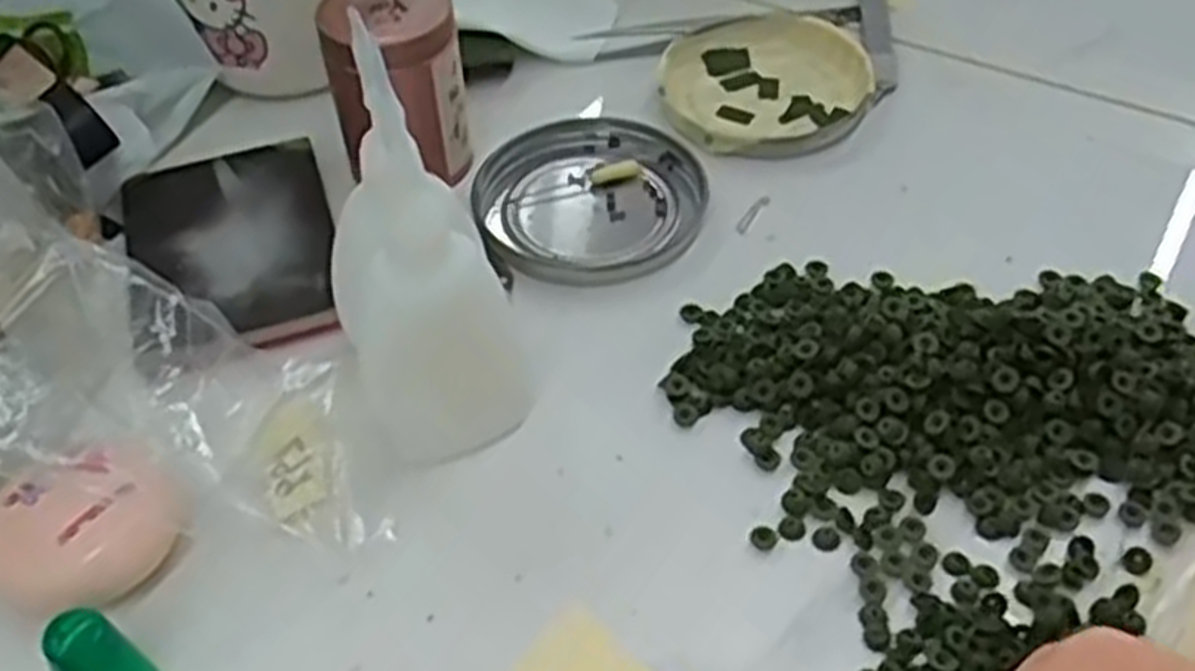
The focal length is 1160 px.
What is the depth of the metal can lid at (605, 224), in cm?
40.3
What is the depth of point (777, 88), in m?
0.439
